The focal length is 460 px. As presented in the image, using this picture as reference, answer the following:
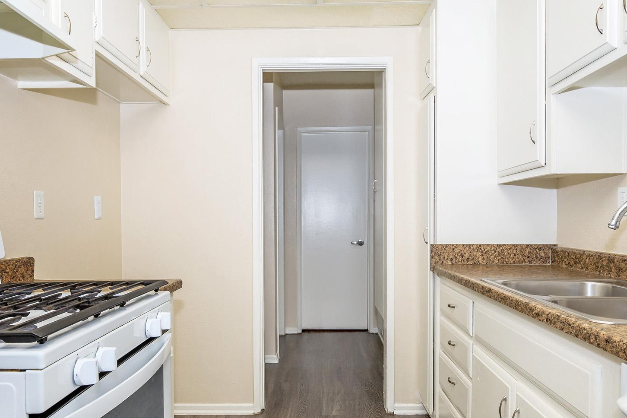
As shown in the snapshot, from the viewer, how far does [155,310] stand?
1396mm

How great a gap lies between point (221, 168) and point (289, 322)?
7.50ft

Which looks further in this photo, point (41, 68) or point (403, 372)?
point (403, 372)

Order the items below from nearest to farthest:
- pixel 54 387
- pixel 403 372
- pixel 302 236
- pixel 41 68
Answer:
pixel 54 387
pixel 41 68
pixel 403 372
pixel 302 236

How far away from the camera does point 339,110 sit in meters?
4.53

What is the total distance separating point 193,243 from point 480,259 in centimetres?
161

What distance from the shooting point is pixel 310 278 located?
15.3ft

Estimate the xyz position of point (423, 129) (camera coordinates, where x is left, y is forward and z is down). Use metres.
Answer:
(-0.61, 2.54, -0.43)

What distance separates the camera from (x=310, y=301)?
465 centimetres

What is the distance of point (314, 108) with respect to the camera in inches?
178

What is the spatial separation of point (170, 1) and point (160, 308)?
169cm

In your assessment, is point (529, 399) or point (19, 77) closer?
point (529, 399)

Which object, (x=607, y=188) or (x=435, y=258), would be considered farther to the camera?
(x=435, y=258)

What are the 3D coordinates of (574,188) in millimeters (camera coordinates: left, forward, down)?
(-1242, 2173, -96)

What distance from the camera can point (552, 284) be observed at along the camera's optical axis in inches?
67.6

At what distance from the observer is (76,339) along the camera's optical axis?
3.07ft

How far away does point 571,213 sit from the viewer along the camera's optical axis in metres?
2.20

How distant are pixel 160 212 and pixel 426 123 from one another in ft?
5.26

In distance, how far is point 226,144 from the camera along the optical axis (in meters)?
2.73

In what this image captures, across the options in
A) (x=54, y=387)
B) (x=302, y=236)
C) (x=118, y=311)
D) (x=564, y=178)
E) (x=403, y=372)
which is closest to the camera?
(x=54, y=387)

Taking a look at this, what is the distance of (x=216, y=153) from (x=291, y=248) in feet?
6.08

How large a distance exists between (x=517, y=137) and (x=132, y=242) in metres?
2.16

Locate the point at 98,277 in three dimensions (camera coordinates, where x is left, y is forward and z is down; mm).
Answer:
(1116, 2415, 358)
